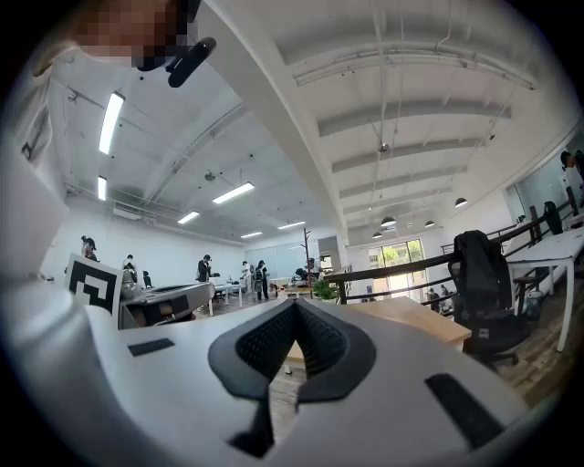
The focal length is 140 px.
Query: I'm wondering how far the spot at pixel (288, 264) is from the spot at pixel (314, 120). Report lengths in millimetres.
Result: ~5449 millimetres
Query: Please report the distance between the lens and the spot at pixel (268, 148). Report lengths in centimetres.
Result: ~285.0 centimetres
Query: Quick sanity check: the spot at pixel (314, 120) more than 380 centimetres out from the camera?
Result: No
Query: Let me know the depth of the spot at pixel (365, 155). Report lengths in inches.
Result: ~129.4 inches
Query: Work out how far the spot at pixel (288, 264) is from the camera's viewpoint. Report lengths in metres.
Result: ~6.220 metres
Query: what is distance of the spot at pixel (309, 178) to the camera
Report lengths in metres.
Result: ~1.592 metres
